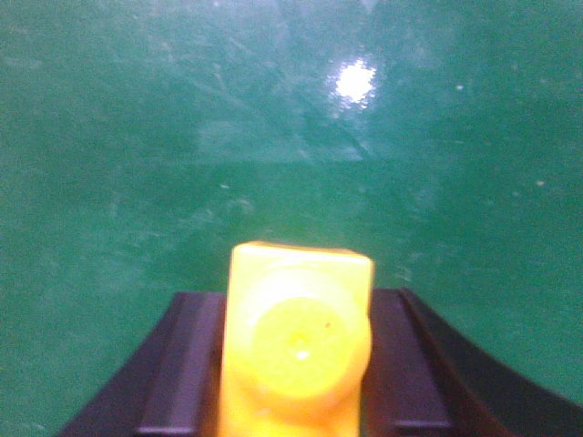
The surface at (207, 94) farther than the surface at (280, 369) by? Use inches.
Estimated 2.3 in.
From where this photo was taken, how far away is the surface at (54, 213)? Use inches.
I'd estimate 5.6 in.
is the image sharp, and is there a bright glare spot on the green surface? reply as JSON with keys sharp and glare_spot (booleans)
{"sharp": false, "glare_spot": true}
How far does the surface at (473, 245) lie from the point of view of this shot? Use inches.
Looks like 5.6 in.
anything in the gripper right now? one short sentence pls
The gripper has a yellow block with a round feature on it between its jaws.
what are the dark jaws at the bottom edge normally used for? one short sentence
They are used to grip and hold objects.
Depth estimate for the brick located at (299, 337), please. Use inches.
I'd estimate 3.4 in.
